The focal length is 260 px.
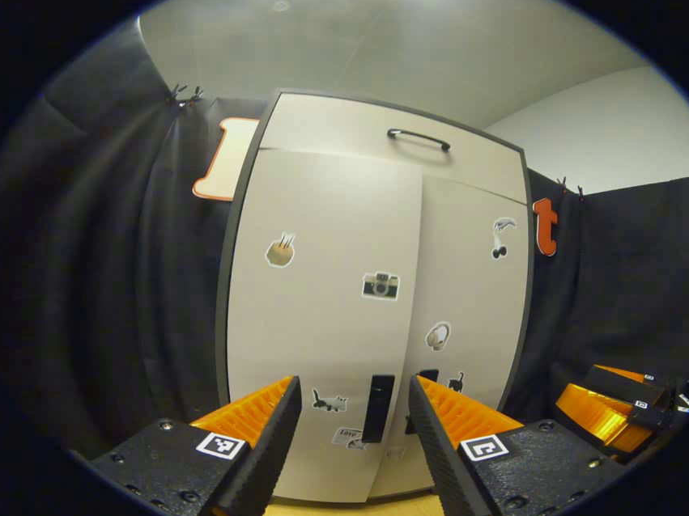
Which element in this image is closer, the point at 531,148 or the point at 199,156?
the point at 199,156

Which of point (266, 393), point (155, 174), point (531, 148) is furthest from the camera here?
point (531, 148)

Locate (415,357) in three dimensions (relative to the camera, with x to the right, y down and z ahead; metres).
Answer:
(0.100, 0.162, 0.334)

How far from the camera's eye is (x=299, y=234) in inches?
12.41

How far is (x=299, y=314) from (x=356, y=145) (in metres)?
0.302

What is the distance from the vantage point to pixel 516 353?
1.190 ft

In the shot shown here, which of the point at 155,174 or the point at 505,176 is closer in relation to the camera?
the point at 505,176

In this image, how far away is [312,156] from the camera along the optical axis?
0.334m

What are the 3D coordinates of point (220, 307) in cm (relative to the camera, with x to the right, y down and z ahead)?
(-16.6, 7.4, 31.2)

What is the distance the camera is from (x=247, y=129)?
687 millimetres

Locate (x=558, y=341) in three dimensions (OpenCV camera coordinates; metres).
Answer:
(0.835, 0.370, 0.707)

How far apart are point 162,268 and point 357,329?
613mm

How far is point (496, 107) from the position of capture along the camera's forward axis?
1.626 meters

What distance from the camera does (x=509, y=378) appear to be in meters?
0.357

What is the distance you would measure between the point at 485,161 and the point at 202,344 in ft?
2.797

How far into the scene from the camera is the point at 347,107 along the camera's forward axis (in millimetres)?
392

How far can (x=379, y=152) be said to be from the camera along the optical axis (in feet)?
1.257

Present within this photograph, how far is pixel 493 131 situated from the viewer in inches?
75.49

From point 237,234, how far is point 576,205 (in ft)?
4.051

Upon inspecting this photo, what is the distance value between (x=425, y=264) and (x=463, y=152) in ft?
0.849

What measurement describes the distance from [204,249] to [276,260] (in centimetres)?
44.2

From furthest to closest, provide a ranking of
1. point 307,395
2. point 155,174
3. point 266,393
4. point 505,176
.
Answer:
point 155,174 → point 505,176 → point 307,395 → point 266,393

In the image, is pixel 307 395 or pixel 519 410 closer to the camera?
pixel 307 395
